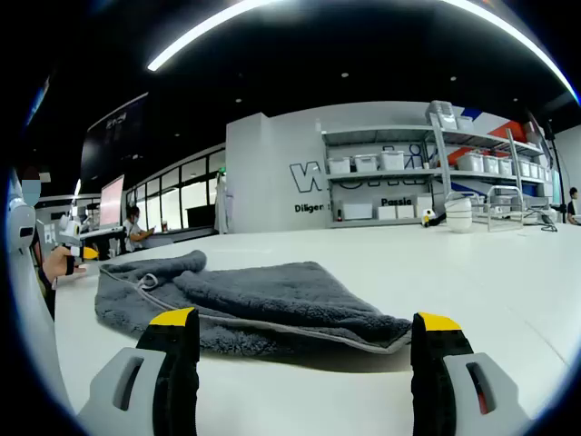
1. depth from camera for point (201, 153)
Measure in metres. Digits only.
3.86
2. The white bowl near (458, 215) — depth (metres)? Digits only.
0.55
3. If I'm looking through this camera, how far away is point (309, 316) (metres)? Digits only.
0.16
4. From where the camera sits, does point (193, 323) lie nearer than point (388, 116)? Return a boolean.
True
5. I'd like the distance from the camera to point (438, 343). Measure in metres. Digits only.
0.06
